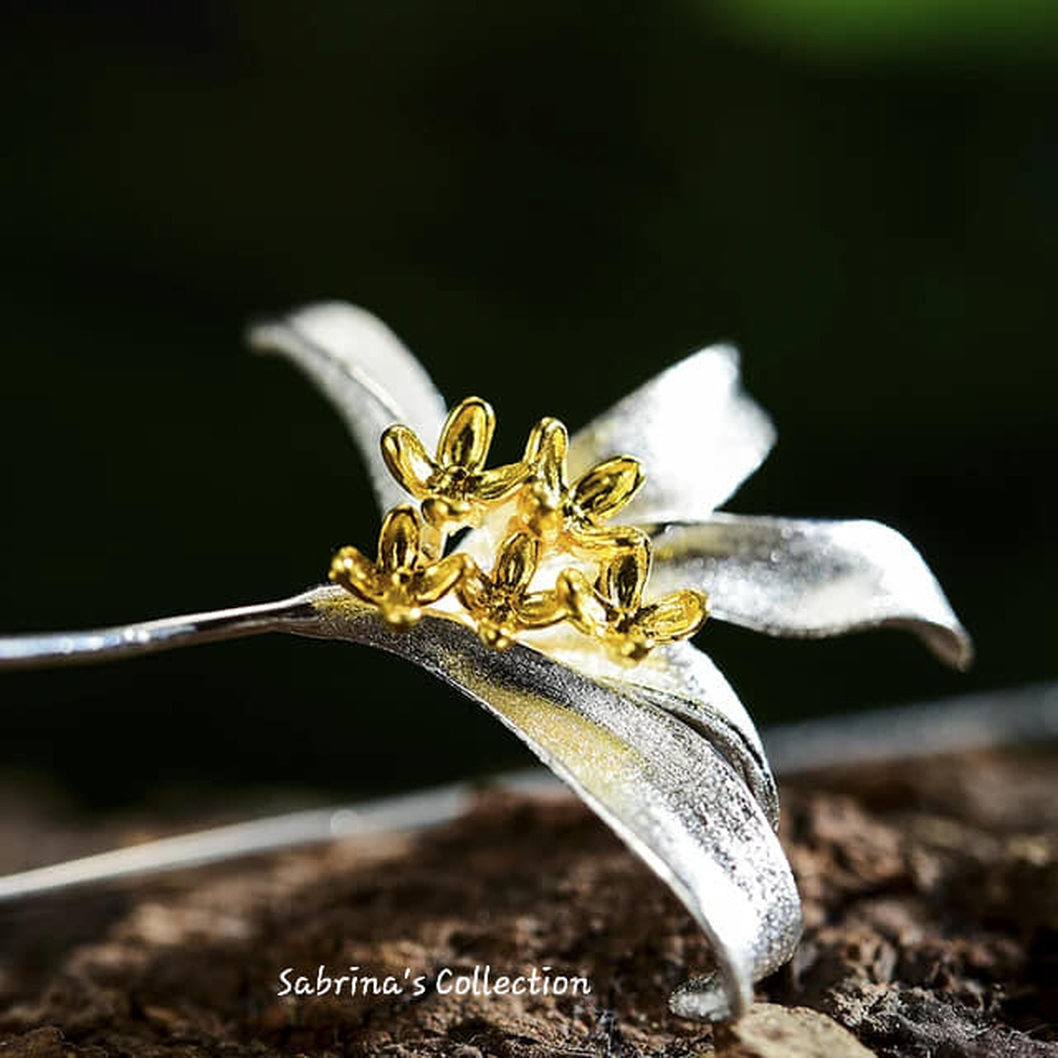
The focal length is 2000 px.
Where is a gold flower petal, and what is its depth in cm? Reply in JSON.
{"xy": [549, 455], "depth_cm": 9.7}
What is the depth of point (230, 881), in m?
0.132
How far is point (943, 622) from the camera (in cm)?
9.8
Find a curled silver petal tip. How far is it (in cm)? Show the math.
Position in the image: (810, 579)
Endpoints: (652, 539), (966, 632)
Apparent size = √((966 - 652)² + (632 - 539)²) = 327 px
Physical size ≈ 1.7 cm
Distance from the camera = focal length · physical size / apparent size = 2000 · 1.7 / 327 = 10.4 cm
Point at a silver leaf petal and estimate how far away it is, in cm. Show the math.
Position in the image: (625, 789)
Endpoints: (323, 595), (794, 938)
Apparent size = √((794 - 323)² + (938 - 595)²) = 583 px
Physical size ≈ 2.8 cm
Distance from the camera = focal length · physical size / apparent size = 2000 · 2.8 / 583 = 9.6 cm
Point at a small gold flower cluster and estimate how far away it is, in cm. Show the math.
Position in the image: (523, 543)
Endpoints: (397, 506), (705, 602)
Apparent size = √((705 - 397)² + (602 - 506)²) = 323 px
Physical size ≈ 1.6 cm
Distance from the camera = focal length · physical size / apparent size = 2000 · 1.6 / 323 = 9.9 cm
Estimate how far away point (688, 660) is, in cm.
9.9
